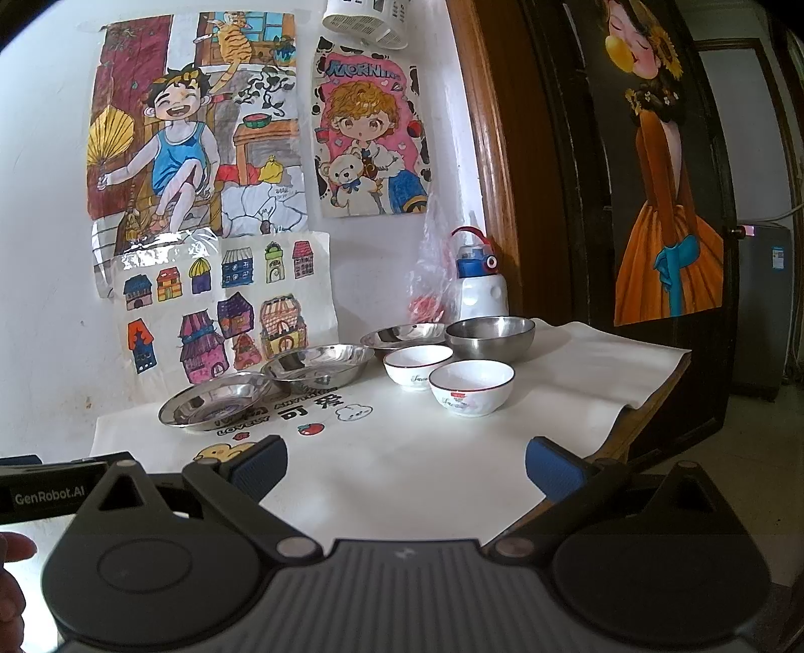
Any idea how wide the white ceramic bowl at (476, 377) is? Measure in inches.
Maybe 3.2 inches.

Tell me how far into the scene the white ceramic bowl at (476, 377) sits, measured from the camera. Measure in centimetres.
Close to 40.8 centimetres.

